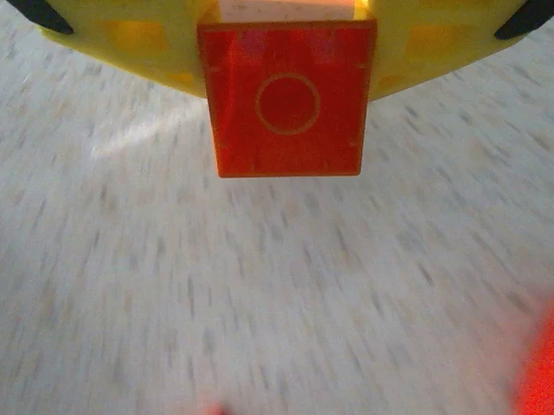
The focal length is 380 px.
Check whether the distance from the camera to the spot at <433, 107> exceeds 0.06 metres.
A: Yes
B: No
A: Yes
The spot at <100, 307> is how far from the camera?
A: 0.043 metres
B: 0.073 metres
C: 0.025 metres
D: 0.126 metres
D: 0.126 metres
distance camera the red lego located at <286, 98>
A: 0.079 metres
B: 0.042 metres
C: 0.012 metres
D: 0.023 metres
A: 0.079 metres
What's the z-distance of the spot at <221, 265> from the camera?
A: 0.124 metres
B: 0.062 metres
A: 0.124 metres
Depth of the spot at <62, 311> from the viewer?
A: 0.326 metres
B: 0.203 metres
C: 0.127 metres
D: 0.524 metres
C: 0.127 metres
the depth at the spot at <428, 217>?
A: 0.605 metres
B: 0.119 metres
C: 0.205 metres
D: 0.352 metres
B: 0.119 metres
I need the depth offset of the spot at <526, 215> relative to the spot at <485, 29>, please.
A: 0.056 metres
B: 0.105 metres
A: 0.056 metres
